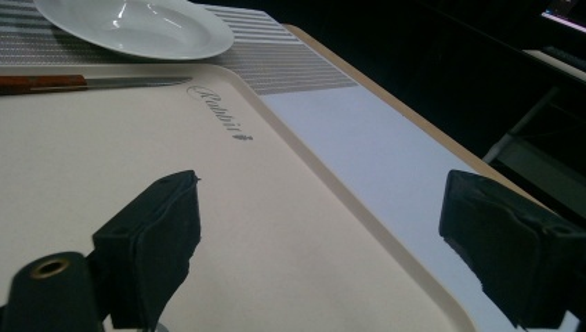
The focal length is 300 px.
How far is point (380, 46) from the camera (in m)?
1.549
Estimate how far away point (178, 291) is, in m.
0.169
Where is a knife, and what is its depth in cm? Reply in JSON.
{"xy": [54, 83], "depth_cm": 25.3}
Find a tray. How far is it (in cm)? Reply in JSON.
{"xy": [301, 267], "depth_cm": 20.7}
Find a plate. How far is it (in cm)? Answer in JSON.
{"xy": [155, 29], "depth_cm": 40.0}
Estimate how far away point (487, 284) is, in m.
0.077
